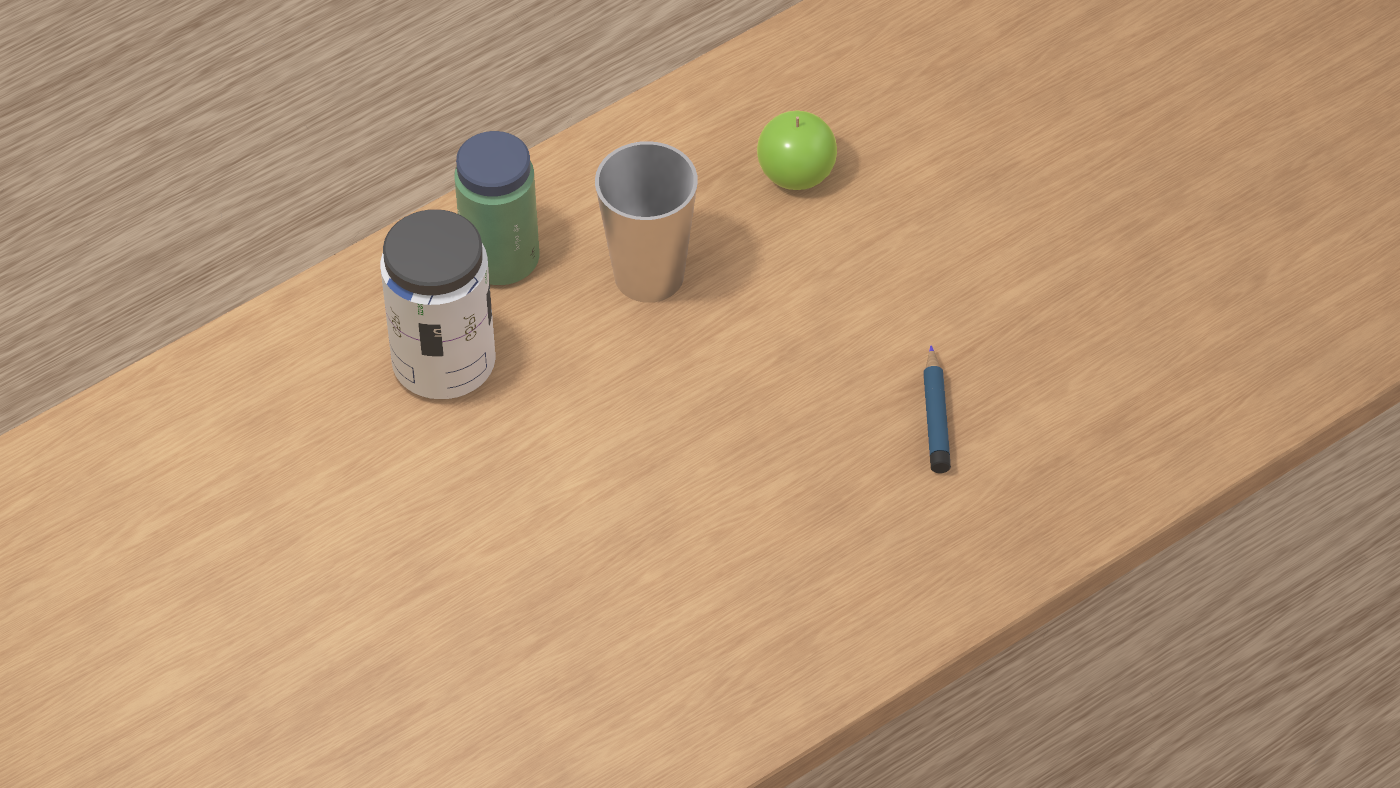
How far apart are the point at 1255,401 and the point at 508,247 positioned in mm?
582

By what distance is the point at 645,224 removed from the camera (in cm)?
298.8

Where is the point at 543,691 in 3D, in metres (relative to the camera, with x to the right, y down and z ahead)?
(-0.113, 0.215, 2.867)

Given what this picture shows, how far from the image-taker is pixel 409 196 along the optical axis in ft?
13.203

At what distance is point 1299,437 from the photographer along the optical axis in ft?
9.834

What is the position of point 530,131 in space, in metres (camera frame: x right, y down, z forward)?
(-0.174, -0.269, 4.075)

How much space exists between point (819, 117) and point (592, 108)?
986 mm

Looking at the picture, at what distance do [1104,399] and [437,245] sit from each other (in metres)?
0.521

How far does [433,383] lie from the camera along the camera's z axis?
3004 mm

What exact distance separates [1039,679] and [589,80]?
854mm

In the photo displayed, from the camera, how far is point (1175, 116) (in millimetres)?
3191

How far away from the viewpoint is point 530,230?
305.5 cm

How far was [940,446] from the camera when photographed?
2.977 metres

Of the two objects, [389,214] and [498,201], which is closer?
[498,201]

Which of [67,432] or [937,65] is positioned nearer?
[67,432]

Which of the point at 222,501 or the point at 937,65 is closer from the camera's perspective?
the point at 222,501

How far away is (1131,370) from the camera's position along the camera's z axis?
3.037 metres
